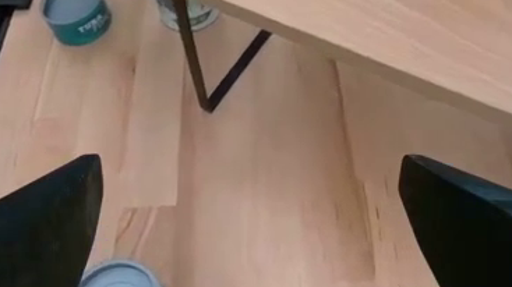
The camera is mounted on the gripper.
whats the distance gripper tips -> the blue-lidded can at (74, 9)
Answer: ~380 mm
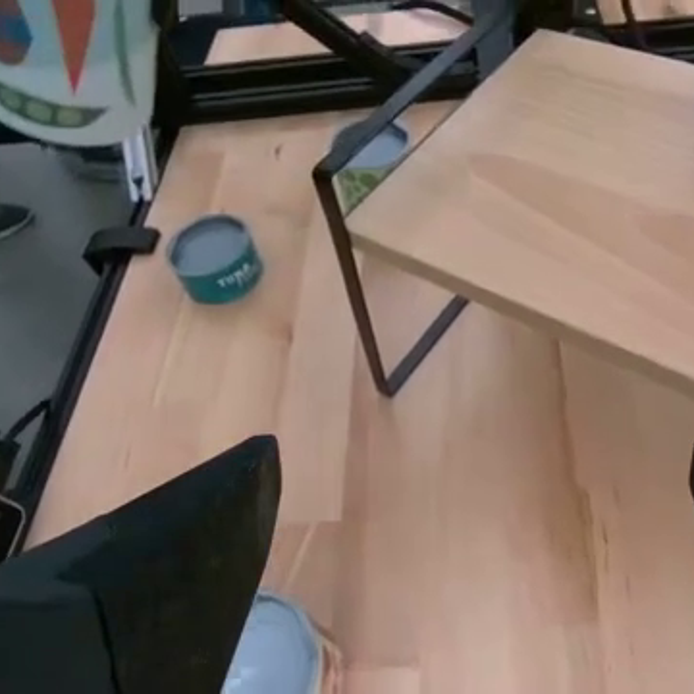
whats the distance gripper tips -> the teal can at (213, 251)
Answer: ~403 mm
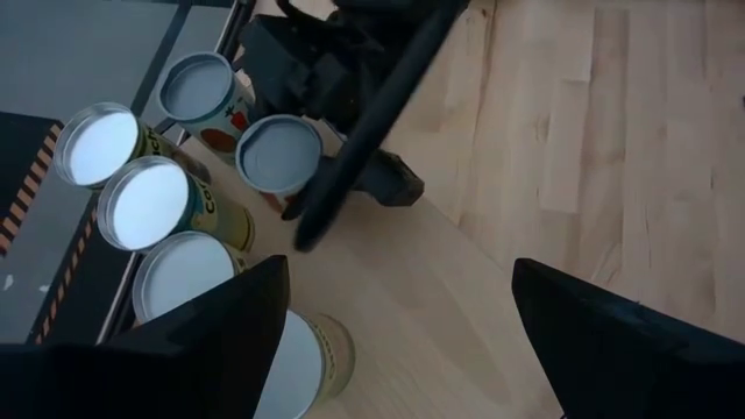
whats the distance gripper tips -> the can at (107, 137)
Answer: ~268 mm
